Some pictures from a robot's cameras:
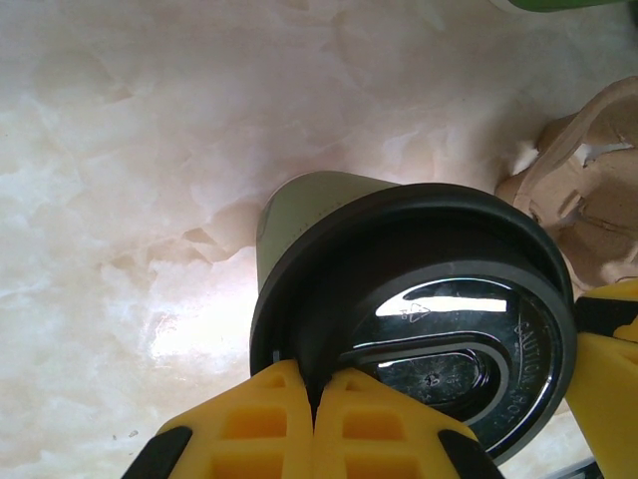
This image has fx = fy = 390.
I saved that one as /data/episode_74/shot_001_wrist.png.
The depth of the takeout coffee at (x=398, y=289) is 78 mm.
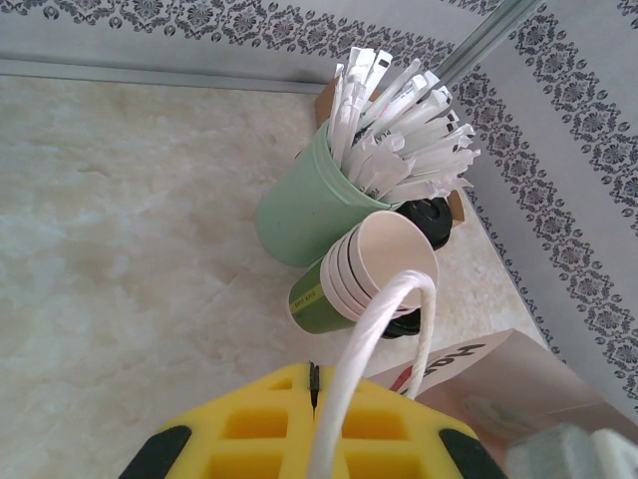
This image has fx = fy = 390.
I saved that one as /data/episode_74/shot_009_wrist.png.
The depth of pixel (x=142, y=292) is 366 mm.
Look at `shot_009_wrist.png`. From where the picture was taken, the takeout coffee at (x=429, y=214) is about 438 mm away.
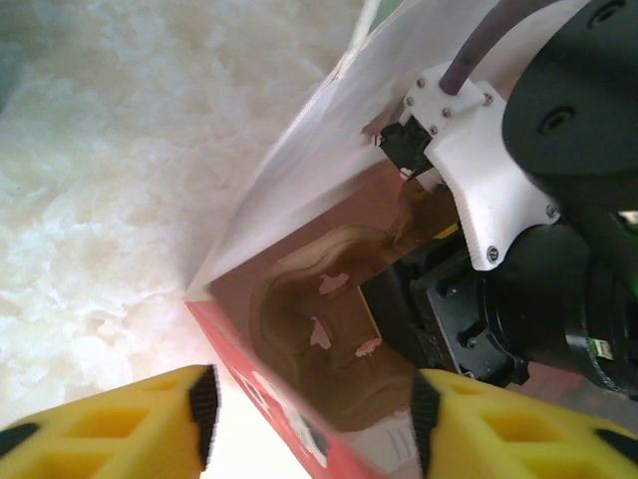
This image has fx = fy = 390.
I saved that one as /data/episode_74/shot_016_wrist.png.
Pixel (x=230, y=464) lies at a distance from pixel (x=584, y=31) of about 345 mm.
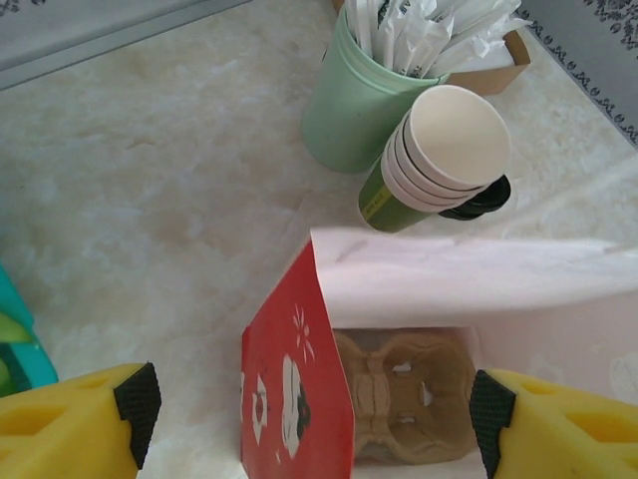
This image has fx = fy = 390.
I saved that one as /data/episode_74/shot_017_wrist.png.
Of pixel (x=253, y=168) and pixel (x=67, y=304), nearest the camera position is pixel (x=67, y=304).
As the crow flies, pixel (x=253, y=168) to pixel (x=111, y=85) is 174 mm.
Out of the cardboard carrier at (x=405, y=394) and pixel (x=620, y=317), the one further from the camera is the cardboard carrier at (x=405, y=394).
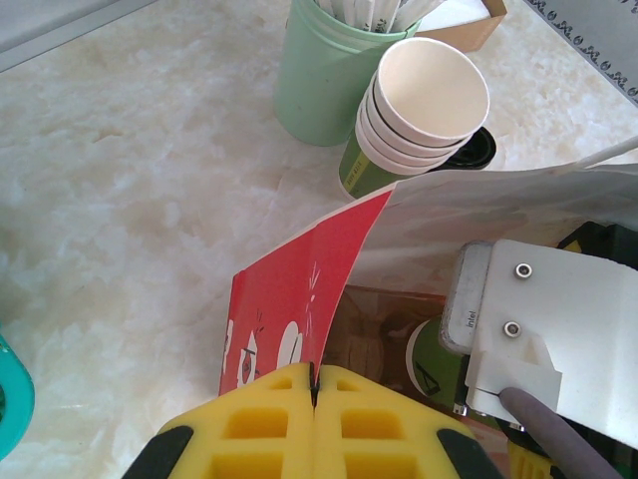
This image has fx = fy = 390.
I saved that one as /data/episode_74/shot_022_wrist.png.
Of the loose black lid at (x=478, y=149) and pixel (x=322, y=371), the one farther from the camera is the loose black lid at (x=478, y=149).
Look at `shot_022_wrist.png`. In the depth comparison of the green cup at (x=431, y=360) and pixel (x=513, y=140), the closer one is the green cup at (x=431, y=360).
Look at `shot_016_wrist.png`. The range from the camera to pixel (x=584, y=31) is 81 mm.
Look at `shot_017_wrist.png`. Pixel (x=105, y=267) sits 357 mm from the camera.
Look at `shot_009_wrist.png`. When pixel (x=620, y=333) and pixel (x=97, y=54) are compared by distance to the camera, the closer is pixel (x=97, y=54).
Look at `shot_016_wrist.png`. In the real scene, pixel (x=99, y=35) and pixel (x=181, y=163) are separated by 123 mm, point to point.
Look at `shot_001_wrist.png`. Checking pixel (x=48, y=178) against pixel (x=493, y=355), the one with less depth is pixel (x=493, y=355).
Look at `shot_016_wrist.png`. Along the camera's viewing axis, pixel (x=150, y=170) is 320 mm out.
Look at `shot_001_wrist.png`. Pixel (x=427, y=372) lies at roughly 96 mm from the camera.
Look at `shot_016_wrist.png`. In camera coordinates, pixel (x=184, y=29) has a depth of 339 mm.
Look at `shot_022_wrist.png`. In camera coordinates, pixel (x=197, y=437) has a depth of 61 mm.
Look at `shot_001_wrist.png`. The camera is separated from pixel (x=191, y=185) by 185 mm.
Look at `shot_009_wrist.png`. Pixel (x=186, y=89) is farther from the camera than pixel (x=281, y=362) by 88 mm.
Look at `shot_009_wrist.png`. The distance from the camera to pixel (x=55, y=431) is 292 mm.
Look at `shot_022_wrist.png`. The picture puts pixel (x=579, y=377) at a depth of 115 mm.
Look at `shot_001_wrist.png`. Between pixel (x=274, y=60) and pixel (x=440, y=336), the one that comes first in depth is pixel (x=440, y=336).
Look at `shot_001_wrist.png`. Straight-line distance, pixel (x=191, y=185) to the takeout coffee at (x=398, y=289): 135 mm.
